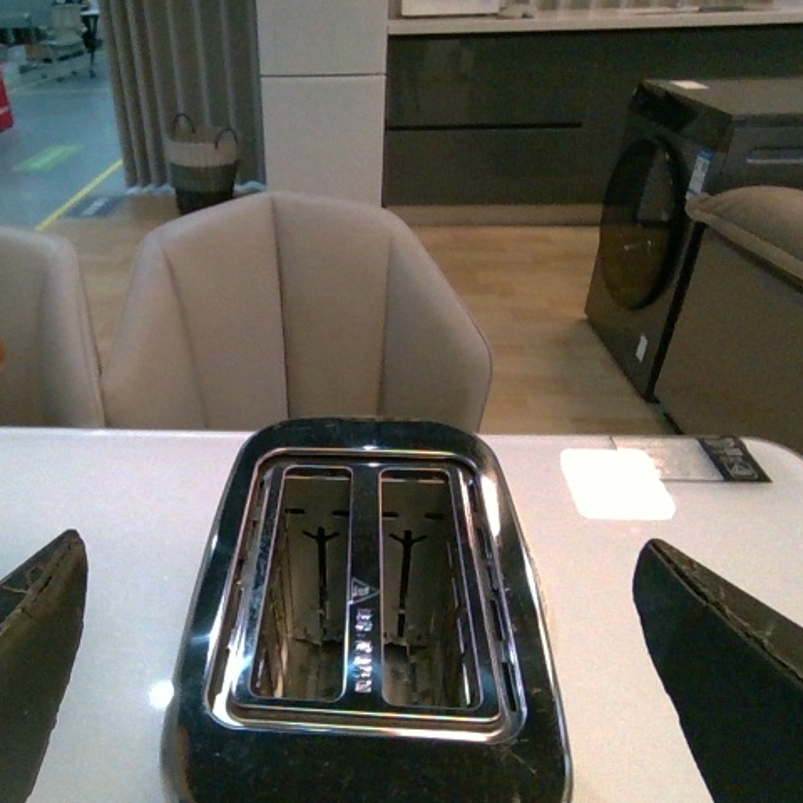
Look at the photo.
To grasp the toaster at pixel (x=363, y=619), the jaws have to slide right.
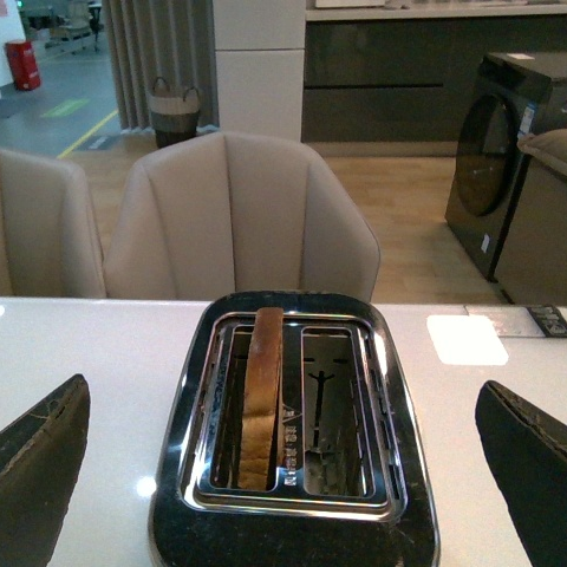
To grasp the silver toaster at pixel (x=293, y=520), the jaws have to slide right.
